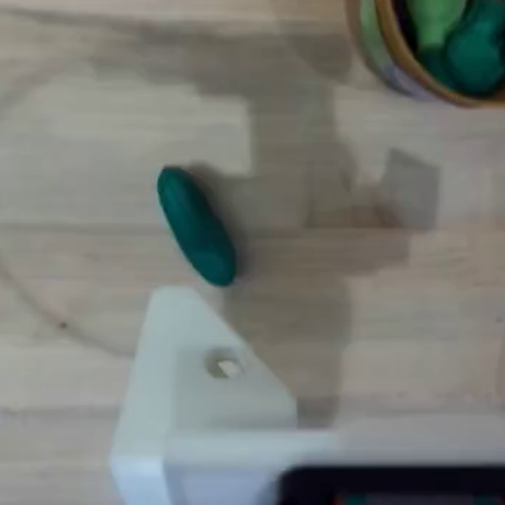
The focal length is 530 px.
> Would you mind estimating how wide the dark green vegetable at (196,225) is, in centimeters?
3.2 cm
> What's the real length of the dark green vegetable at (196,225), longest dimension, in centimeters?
8.9 cm
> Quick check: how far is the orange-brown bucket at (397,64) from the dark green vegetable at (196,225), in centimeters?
16.6 cm
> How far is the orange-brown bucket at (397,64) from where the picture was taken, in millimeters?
326 mm
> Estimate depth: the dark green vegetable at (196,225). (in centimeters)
35.9 cm
